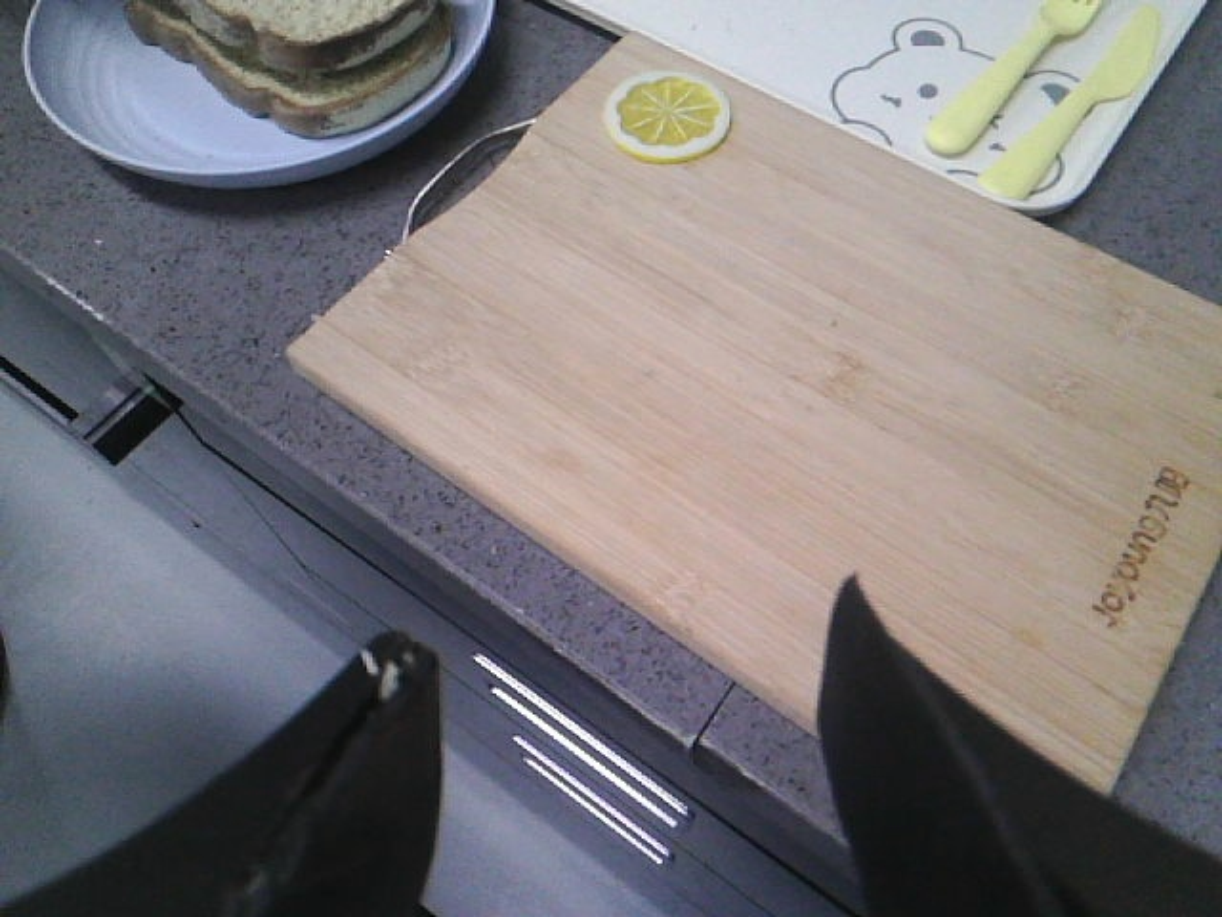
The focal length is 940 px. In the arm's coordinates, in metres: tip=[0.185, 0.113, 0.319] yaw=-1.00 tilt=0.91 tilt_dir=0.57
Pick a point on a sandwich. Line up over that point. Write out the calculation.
Sandwich: at (329, 67)
Spot straight below the gripper: (630, 888)
Error right in the picture ≈ -0.129 m
Error up in the picture ≈ 0.335 m
Picture right, in the arm's axes = (cos(yaw), sin(yaw)) = (cos(-1.00), sin(-1.00)) = (0.540, -0.841)
Picture up, in the arm's axes = (-sin(yaw), cos(yaw)) = (0.841, 0.540)
Move = error right * picture right + error up * picture up = -0.129 * (0.540, -0.841) + 0.335 * (0.841, 0.540) = (0.212, 0.289) m
Target = tip + move = (0.185, 0.113) + (0.212, 0.289) = (0.397, 0.402) m
Length of the move = sqrt(0.212^2 + 0.289^2) = 0.358 m
Lined up to begin with (within 0.02 m)? 0.358 >= 0.02, so no
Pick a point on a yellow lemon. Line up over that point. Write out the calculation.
Yellow lemon: at (663, 115)
Spot straight below the gripper: (630, 888)
Error right in the picture ≈ 0.022 m
Error up in the picture ≈ 0.320 m
Picture right, in the arm's axes = (cos(yaw), sin(yaw)) = (cos(-1.00), sin(-1.00)) = (0.540, -0.841)
Picture up, in the arm's axes = (-sin(yaw), cos(yaw)) = (0.841, 0.540)
Move = error right * picture right + error up * picture up = 0.022 * (0.540, -0.841) + 0.320 * (0.841, 0.540) = (0.281, 0.154) m
Target = tip + move = (0.185, 0.113) + (0.281, 0.154) = (0.466, 0.267) m
Length of the move = sqrt(0.281^2 + 0.154^2) = 0.320 m
Lined up to begin with (within 0.02 m)? 0.320 >= 0.02, so no
